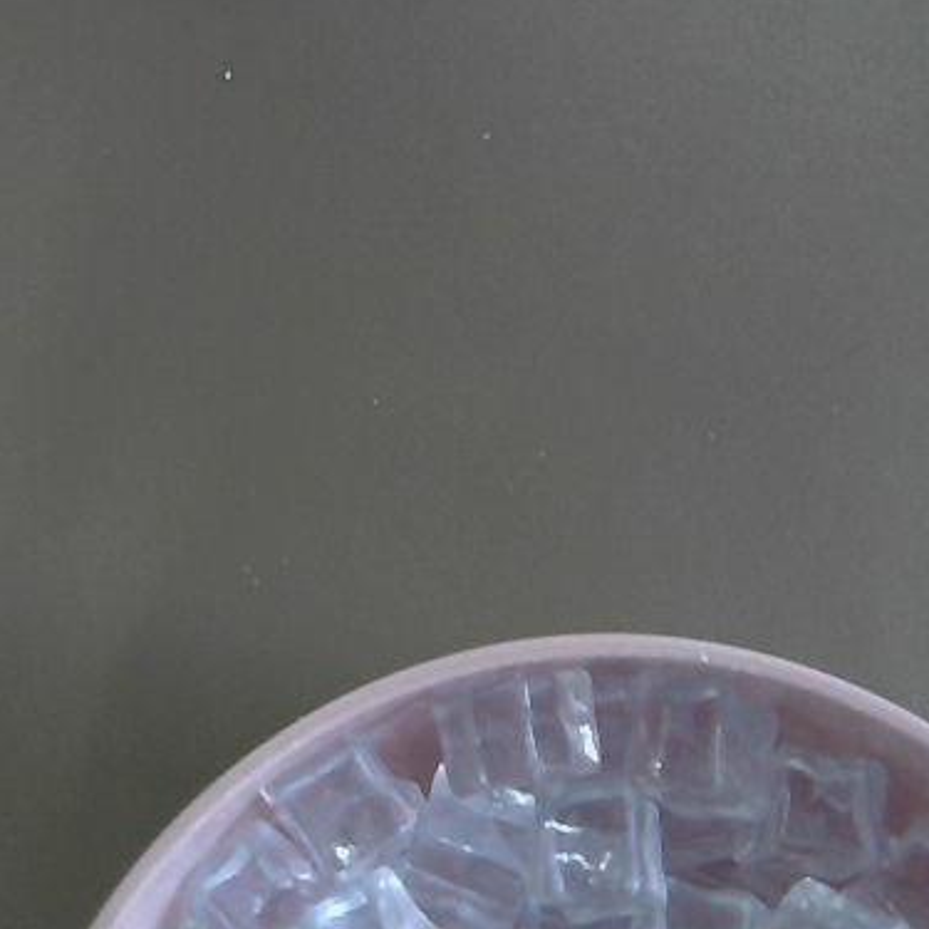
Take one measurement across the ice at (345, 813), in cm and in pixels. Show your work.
Physical span ≈ 2.4 cm
Opposite edges: (293, 839), (406, 783)
Span in pixels = √((406 - 293)² + (839 - 783)²) = 126 px
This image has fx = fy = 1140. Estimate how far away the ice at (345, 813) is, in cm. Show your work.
Distance = focal length · physical span / span in pixels = 1140 · 2.4 / 126 = 21.7 cm
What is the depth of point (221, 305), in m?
0.301
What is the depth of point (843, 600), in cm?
28.6
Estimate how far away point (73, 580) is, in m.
0.294
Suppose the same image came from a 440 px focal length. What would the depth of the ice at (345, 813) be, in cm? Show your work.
Distance = focal length · physical span / span in pixels = 440 · 2.4 / 126 = 8.4 cm
